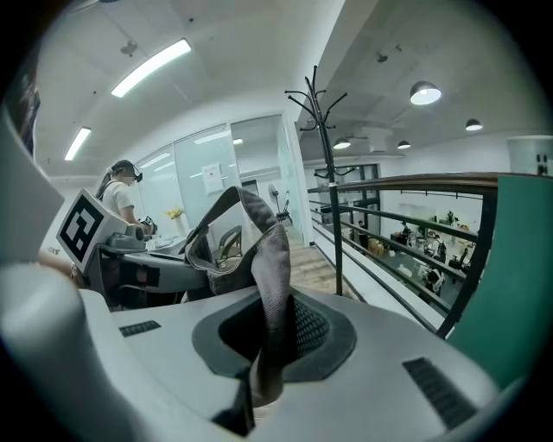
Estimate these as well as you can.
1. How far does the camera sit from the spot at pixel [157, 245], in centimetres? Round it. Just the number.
96
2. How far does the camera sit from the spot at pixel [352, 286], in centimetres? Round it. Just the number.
102
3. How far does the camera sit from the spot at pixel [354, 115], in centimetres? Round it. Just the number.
314
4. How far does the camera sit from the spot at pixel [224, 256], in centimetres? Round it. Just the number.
147
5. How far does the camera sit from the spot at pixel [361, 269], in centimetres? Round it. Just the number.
119
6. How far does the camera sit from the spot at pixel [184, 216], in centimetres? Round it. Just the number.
205
